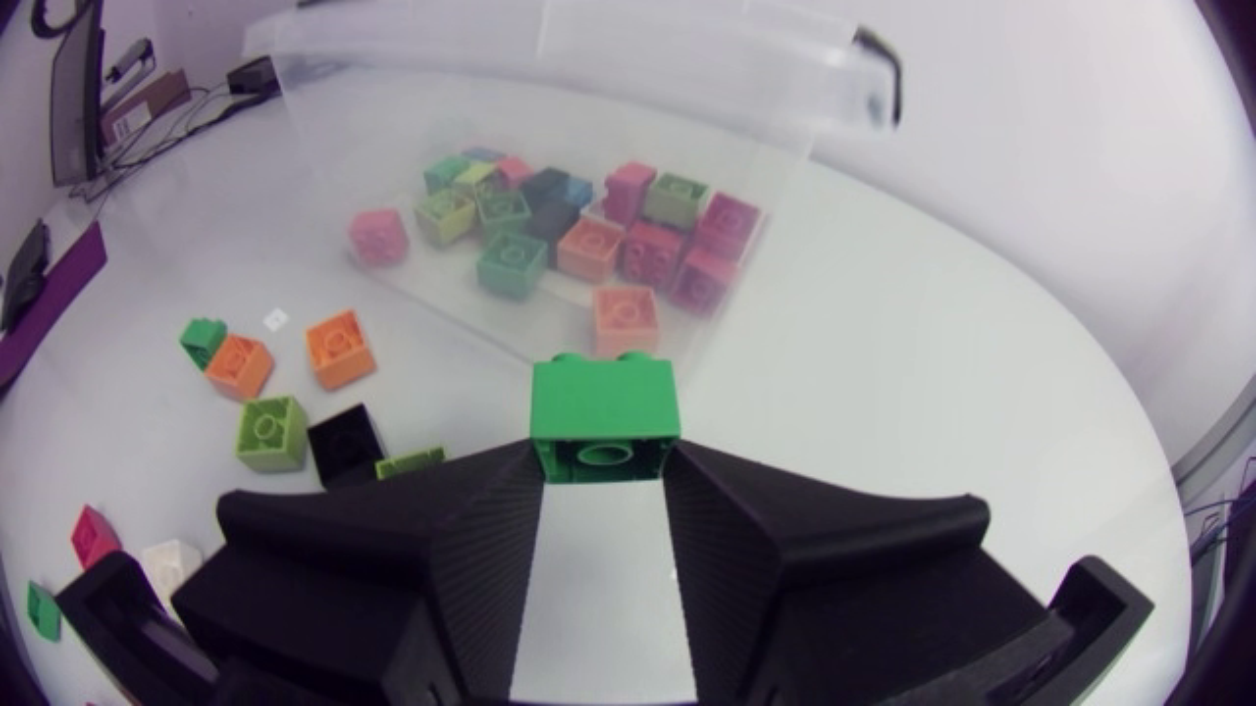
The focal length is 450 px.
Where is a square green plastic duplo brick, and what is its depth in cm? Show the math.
Pixel: (674, 195)
Opposite edges: (646, 192), (699, 208)
Apparent size = √((699 - 646)² + (208 - 192)²) = 55 px
True size ≈ 1.4 cm
Distance = focal length · true size / apparent size = 450 · 1.4 / 55 = 11.5 cm
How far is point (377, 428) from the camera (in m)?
0.189
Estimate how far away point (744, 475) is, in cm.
6.7
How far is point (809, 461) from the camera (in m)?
0.202
